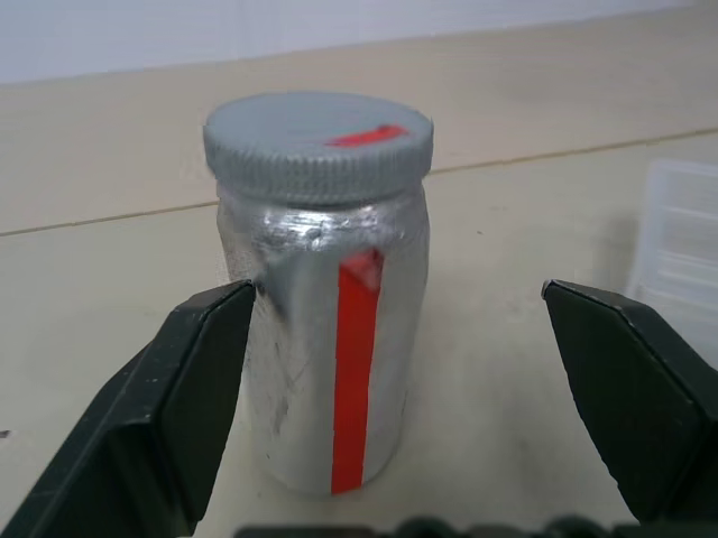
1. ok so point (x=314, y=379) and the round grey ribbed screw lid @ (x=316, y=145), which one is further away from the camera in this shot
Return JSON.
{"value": "point (x=314, y=379)"}
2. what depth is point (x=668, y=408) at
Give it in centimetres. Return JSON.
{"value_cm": 6.4}
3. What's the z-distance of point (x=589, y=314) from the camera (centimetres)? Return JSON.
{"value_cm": 8.6}
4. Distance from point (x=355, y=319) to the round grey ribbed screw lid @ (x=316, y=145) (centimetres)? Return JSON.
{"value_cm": 4.0}
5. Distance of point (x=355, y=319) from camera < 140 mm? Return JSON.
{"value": true}
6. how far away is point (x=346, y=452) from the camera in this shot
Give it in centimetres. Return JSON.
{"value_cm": 12.9}
